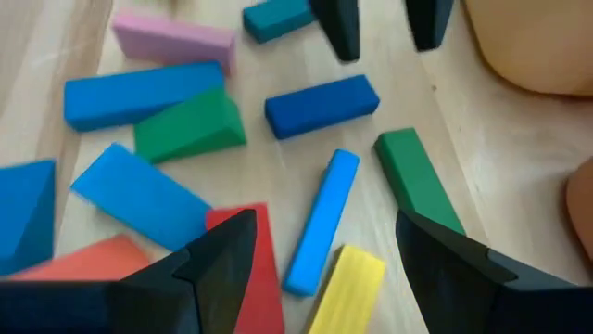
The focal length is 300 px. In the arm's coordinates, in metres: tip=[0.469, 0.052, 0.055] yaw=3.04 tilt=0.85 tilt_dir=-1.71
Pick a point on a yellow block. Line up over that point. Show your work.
Yellow block: at (347, 288)
Where the gripper would land: (317, 242)
Gap right in the image ≈ 0.015 m
Gap up in the image ≈ -0.019 m
Image right, in the arm's axes = (cos(yaw), sin(yaw)) = (cos(3.04), sin(3.04)) = (-0.995, 0.101)
Image up, in the arm's axes = (-sin(yaw), cos(yaw)) = (-0.101, -0.995)
Move = gap right × image right + gap up × image up = 0.015 × (-0.995, 0.101) + (-0.019) × (-0.101, -0.995) = (-0.013, 0.020) m
Target = tip + move = (0.469, 0.052) + (-0.013, 0.020) = (0.456, 0.072) m
Distance to move = √((-0.013)² + 0.020²) = 0.024 m
Lined up already (within 0.02 m)? 0.024 ≥ 0.02, so no
